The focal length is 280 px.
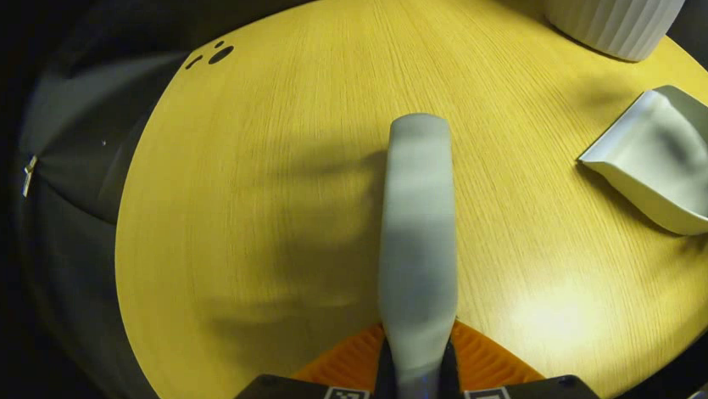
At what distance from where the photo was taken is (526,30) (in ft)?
0.789

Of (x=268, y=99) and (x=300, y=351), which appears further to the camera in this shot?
(x=268, y=99)

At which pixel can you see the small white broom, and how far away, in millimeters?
(419, 227), 112 millimeters

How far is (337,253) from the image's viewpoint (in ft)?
0.601

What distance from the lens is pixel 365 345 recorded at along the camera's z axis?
0.110 m

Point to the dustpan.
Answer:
(677, 160)

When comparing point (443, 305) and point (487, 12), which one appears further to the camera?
point (487, 12)

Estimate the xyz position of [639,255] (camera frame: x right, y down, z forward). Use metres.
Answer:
(0.208, 0.050, 0.112)

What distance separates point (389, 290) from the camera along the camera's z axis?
0.106 metres

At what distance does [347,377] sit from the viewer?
85 millimetres

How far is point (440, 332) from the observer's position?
0.324 feet

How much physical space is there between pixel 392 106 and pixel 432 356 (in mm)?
215

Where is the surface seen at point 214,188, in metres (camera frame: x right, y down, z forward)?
(-0.141, -0.012, 0.246)

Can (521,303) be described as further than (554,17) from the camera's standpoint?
No

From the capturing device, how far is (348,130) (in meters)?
0.227

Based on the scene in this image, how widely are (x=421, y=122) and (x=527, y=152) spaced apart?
103 millimetres

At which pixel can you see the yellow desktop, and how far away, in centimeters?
(279, 168), 23.0 centimeters

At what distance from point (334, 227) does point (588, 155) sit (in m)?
0.211

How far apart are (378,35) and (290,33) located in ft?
0.568

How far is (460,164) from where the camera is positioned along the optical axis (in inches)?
7.27
